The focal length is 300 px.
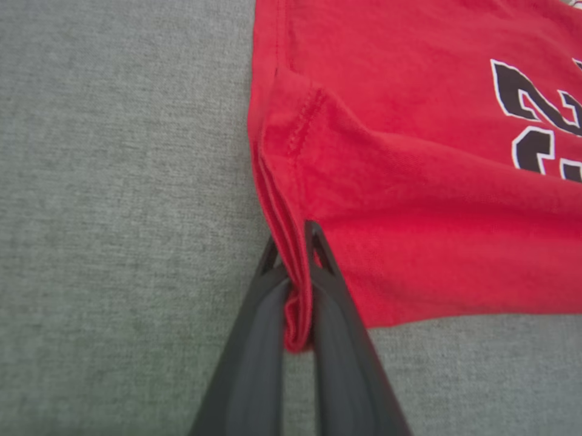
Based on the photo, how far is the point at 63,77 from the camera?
5.06 inches

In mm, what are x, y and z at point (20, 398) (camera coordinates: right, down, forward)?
(-83, 56, 92)

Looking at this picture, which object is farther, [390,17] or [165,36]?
[390,17]

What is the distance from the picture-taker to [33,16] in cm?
13.9

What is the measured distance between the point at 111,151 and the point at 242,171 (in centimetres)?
5.2

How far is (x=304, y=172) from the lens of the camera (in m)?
0.113

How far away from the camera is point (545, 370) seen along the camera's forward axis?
12.2 cm

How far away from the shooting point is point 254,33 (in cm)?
14.9

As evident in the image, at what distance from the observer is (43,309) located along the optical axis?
0.100m

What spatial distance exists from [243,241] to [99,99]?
88 mm

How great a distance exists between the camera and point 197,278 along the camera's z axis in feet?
0.363

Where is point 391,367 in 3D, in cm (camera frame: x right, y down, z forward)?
(3.8, 5.7, 11.3)

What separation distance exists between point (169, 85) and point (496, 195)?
0.501 ft

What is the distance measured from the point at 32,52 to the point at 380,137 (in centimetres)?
15.8

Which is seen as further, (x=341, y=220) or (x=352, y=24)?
(x=352, y=24)

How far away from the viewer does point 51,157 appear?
0.378 ft

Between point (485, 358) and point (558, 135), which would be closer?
point (485, 358)

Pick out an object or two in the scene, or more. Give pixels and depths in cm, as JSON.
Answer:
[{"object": "counter", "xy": [70, 182], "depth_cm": 11.3}]
